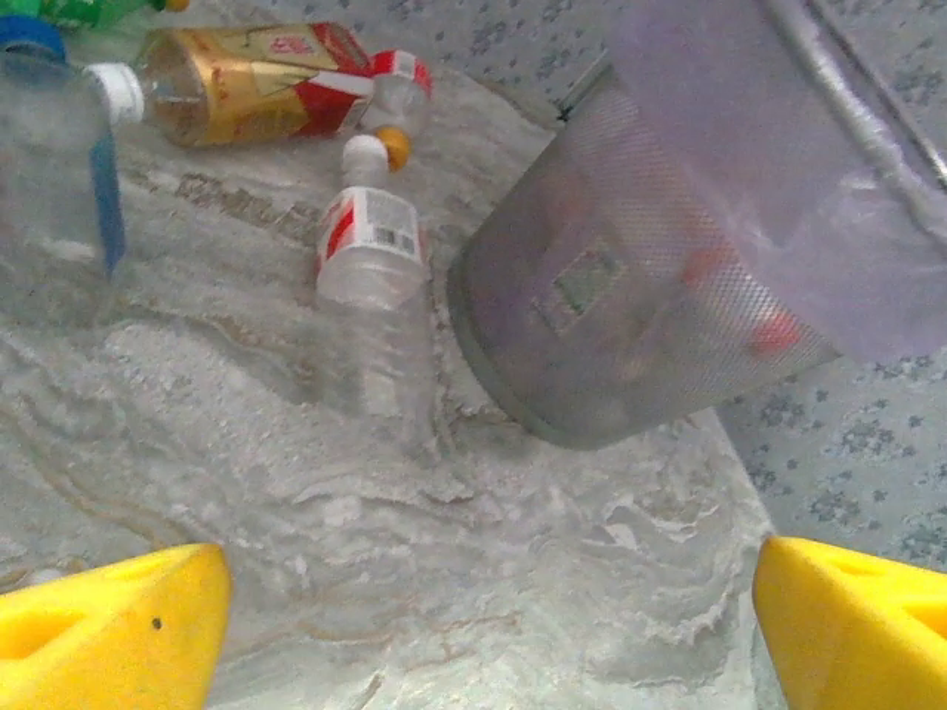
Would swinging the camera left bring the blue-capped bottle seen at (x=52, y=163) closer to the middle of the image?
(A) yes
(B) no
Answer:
A
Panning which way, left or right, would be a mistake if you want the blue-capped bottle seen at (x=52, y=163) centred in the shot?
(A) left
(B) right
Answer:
B
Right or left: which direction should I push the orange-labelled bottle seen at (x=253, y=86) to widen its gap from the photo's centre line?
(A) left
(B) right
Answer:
A
